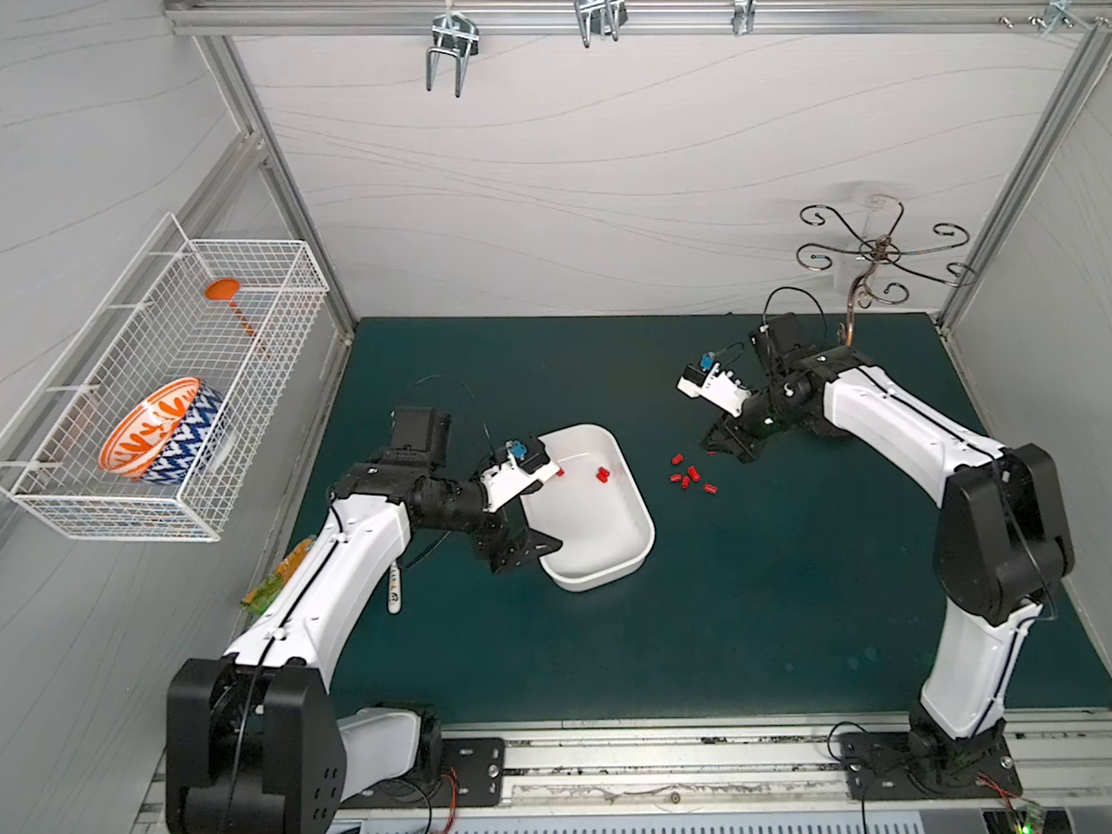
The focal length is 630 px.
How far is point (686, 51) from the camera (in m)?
0.879
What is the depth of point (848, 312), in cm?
98.6
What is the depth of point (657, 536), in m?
0.883
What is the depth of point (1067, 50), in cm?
89.4
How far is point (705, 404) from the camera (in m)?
0.836
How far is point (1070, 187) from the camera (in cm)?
94.7
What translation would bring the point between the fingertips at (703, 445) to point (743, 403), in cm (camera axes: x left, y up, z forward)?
-4.3, 6.4, -8.0
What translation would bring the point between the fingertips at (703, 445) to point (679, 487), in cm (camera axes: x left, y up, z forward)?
2.7, -7.6, 9.3
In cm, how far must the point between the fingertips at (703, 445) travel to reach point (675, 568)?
18.1
